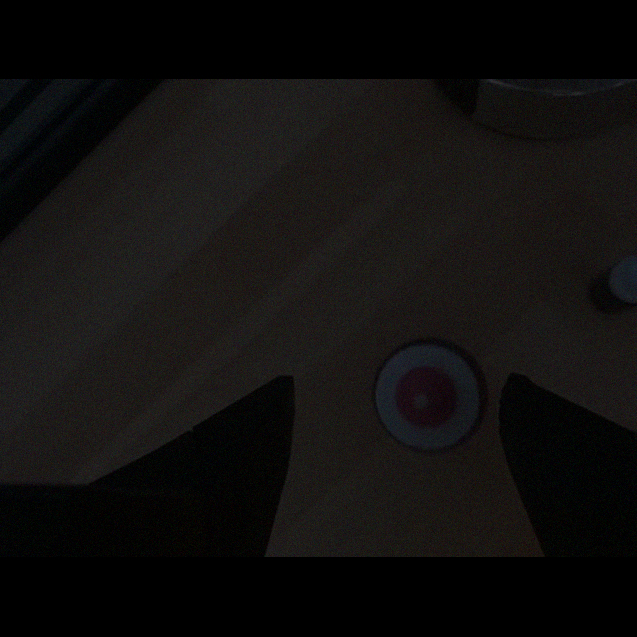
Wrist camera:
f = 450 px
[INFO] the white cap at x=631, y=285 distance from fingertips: 12cm
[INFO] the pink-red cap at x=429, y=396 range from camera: 22cm
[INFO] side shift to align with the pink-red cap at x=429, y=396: 3cm right
